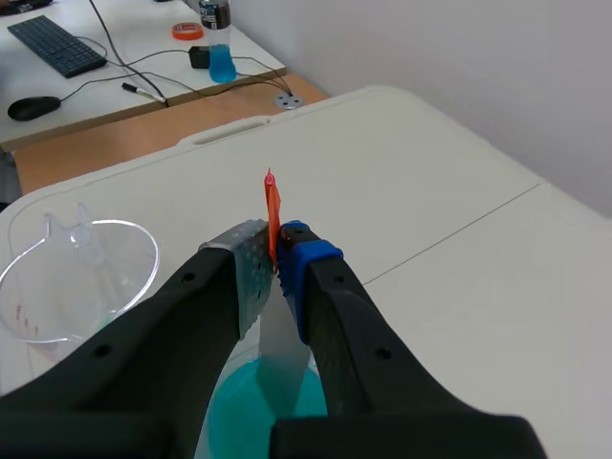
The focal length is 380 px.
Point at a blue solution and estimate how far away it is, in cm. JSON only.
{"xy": [222, 69], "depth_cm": 93.0}
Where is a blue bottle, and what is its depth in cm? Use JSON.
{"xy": [215, 14], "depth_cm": 82.5}
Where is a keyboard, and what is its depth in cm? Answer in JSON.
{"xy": [54, 45], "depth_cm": 100.1}
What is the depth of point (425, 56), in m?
0.66
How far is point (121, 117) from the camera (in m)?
0.84
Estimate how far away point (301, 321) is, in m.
0.11
